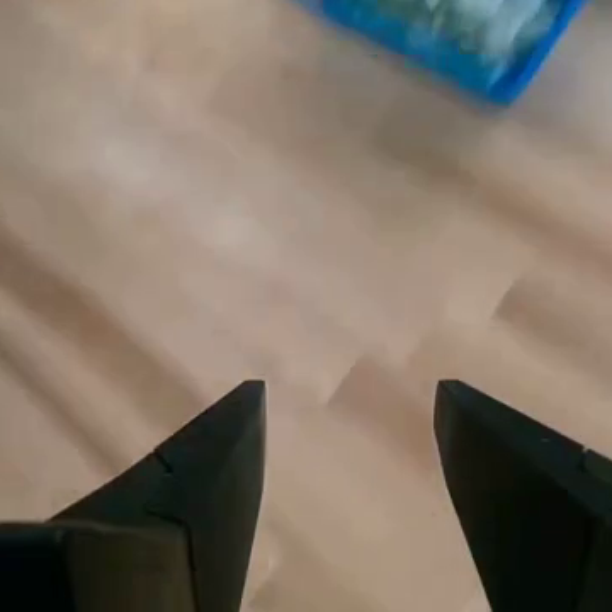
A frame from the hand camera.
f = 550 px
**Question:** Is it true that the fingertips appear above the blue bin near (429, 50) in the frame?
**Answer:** no

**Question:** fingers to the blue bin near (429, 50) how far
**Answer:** 21.5 cm

